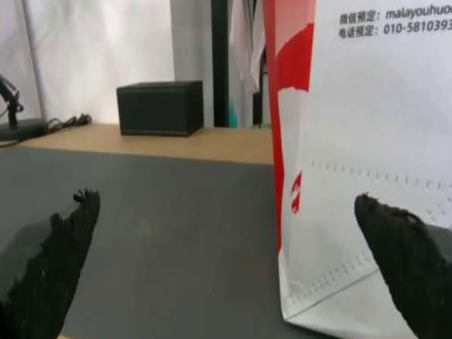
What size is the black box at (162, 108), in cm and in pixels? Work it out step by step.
True span ≈ 22.5 cm
Endpoints: (118, 110), (202, 108)
Span in the image = sqrt((202 - 118)^2 + (110 - 108)^2) = 84 px
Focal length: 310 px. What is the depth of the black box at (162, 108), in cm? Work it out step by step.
Depth = focal length * true span / span in the image = 310 * 22.5 / 84 = 83.0 cm
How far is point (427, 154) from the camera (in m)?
0.173
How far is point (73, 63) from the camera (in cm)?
99.9
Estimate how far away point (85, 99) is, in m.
1.016
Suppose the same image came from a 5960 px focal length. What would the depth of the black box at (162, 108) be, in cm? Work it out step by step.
Depth = focal length * true span / span in the image = 5960 * 22.5 / 84 = 1596.4 cm
